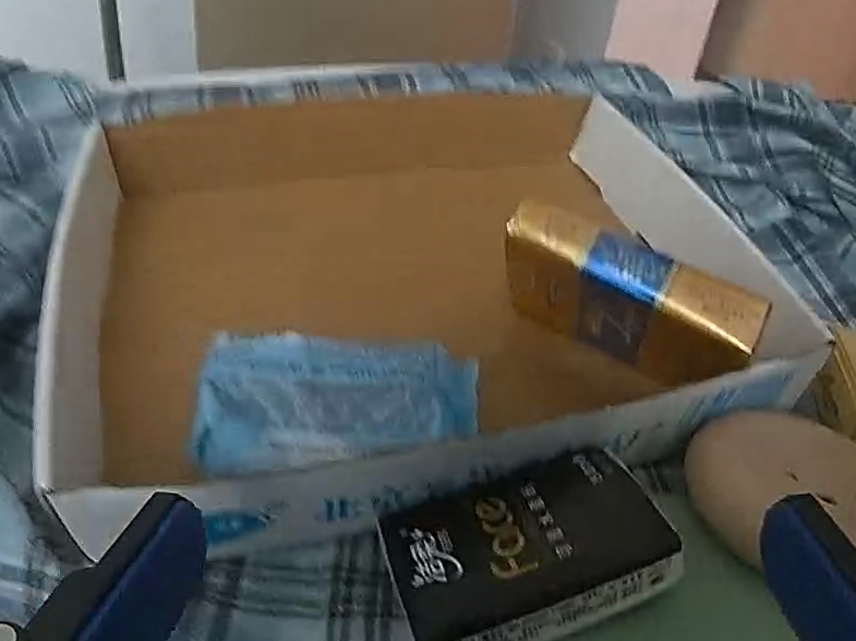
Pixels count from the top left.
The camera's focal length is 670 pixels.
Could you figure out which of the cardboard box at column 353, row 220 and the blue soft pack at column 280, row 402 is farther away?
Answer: The cardboard box is further.
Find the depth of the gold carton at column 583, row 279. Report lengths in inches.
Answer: Around 8.1 inches.
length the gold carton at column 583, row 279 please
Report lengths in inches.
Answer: It measures roughly 3.4 inches.
